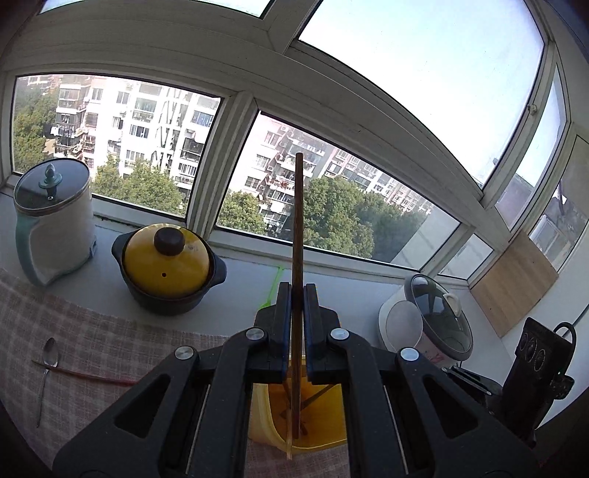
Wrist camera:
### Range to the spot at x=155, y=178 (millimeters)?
402

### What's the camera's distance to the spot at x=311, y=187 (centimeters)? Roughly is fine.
51

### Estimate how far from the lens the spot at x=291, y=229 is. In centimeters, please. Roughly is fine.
57

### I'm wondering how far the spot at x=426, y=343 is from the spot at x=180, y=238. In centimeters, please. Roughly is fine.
49

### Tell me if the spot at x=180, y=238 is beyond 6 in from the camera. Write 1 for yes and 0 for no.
1

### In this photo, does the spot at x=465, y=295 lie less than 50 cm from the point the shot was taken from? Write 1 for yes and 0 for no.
0

